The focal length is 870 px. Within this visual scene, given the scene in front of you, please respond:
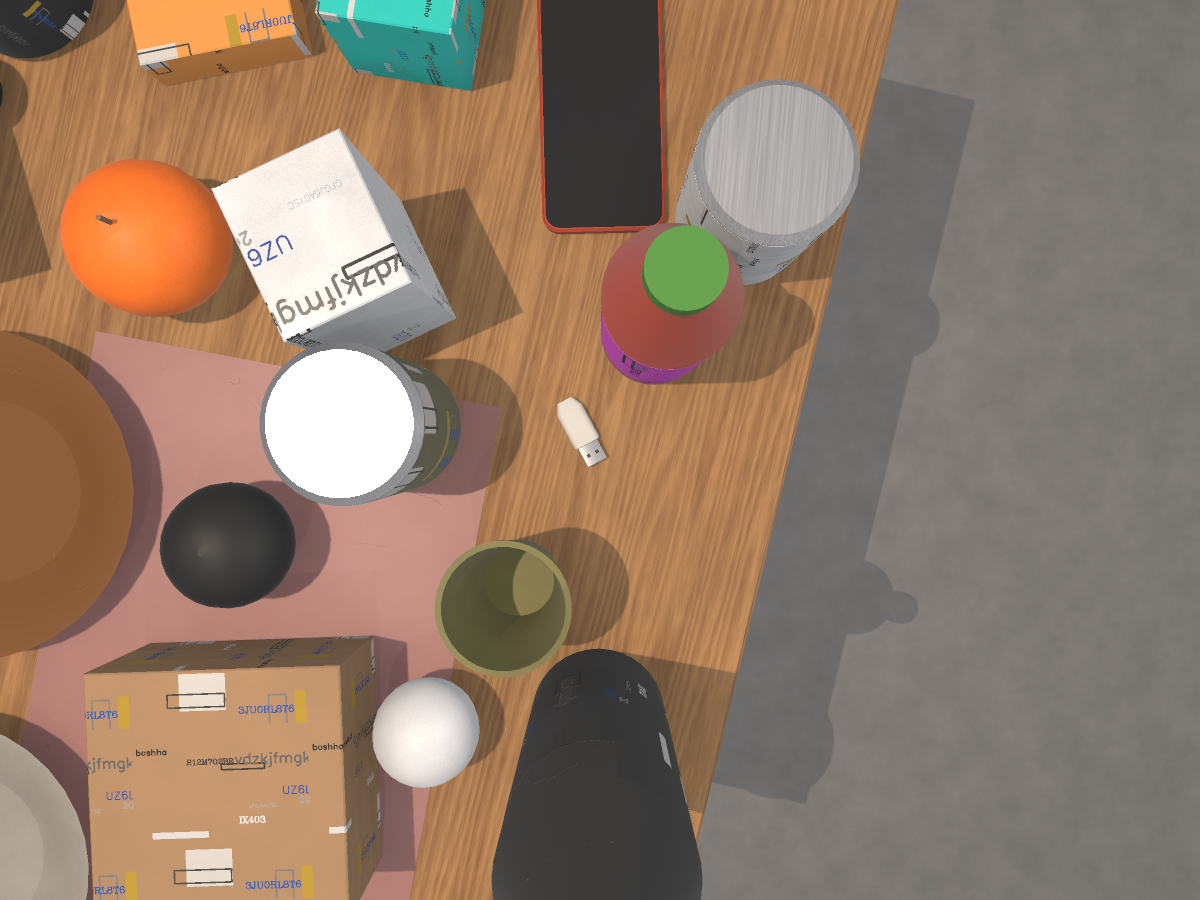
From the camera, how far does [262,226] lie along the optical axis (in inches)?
14.82

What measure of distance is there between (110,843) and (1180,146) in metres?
1.656

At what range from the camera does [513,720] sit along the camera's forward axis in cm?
49.9

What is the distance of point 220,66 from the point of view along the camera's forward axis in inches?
19.01

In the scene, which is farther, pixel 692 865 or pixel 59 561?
pixel 59 561

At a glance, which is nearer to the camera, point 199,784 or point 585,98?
point 199,784

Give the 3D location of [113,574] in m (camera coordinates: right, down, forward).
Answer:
(-0.266, 0.068, 0.475)

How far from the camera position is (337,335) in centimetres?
40.9

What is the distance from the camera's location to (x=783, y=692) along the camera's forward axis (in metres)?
1.402

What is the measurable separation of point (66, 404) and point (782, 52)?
447mm

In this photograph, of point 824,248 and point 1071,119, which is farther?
point 1071,119

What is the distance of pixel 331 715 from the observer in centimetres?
43.2

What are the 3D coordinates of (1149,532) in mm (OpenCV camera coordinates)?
(883, 133, 1397)

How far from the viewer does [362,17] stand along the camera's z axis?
1.385ft

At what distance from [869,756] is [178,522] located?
1.250 m

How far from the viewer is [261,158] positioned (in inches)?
19.43

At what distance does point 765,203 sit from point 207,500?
12.17 inches
